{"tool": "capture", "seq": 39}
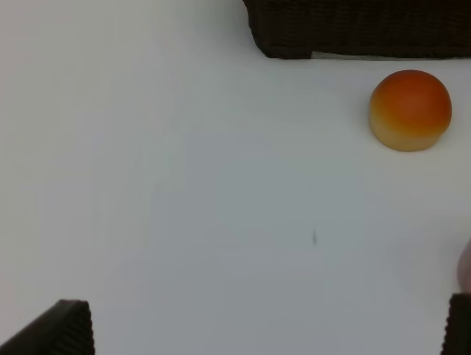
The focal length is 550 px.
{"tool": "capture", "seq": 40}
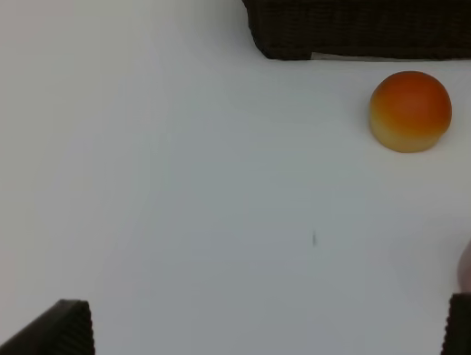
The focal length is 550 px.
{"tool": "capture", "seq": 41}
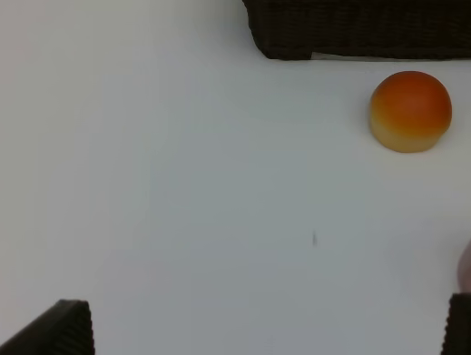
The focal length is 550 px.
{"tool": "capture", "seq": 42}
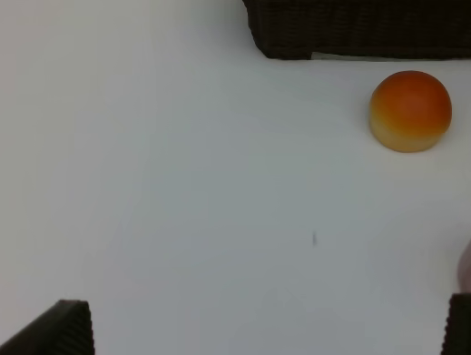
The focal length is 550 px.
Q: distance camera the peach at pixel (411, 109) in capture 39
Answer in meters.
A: 0.436 m
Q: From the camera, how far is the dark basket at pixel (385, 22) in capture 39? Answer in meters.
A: 0.472 m
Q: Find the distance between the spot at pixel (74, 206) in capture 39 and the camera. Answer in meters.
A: 0.435 m
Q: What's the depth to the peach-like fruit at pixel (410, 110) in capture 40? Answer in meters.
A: 0.436 m
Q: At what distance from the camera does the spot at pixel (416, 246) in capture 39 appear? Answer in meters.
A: 0.408 m
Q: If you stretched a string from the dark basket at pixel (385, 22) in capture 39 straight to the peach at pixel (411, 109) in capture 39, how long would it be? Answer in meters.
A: 0.088 m
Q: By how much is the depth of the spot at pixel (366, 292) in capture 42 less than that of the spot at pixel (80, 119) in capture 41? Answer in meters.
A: 0.100 m
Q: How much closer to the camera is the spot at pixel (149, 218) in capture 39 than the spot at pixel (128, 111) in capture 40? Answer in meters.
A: 0.065 m
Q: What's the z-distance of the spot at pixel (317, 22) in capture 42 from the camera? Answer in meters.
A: 0.475 m
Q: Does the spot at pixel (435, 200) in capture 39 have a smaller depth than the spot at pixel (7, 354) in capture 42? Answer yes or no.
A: no
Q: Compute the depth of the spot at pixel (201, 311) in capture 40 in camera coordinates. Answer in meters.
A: 0.382 m
